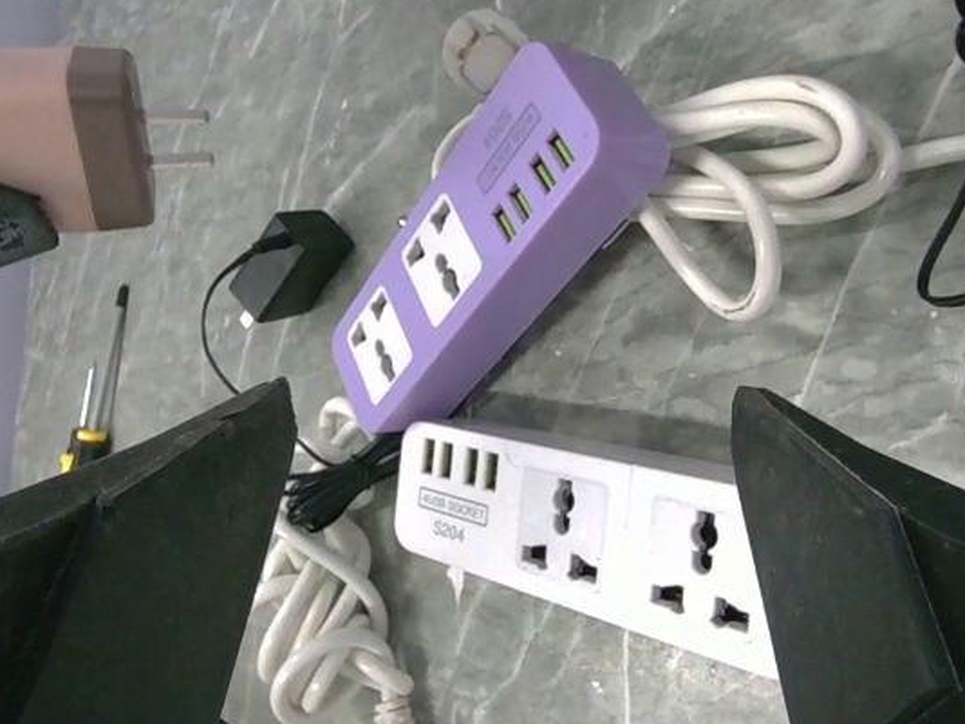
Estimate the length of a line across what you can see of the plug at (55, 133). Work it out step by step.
Actual span: about 4.3 cm
Edge pixels: (53, 48), (59, 228)
Apparent span = sqrt((59 - 53)^2 + (228 - 48)^2) = 180 px
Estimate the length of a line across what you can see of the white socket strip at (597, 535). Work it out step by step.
Actual span: about 5.2 cm
Edge pixels: (576, 609), (624, 448)
Apparent span = sqrt((624 - 576)^2 + (609 - 448)^2) = 168 px
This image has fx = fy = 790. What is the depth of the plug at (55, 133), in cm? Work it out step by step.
Distance from the camera = focal length * actual span / apparent span = 790 * 4.3 / 180 = 18.9 cm
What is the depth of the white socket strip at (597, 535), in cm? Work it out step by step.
Distance from the camera = focal length * actual span / apparent span = 790 * 5.2 / 168 = 24.5 cm
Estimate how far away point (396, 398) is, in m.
0.286
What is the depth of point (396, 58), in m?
0.369
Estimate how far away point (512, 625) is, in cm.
29.6
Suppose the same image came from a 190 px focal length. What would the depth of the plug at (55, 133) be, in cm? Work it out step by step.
Distance from the camera = focal length * actual span / apparent span = 190 * 4.3 / 180 = 4.5 cm
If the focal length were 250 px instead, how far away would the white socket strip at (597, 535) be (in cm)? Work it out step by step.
Distance from the camera = focal length * actual span / apparent span = 250 * 5.2 / 168 = 7.7 cm
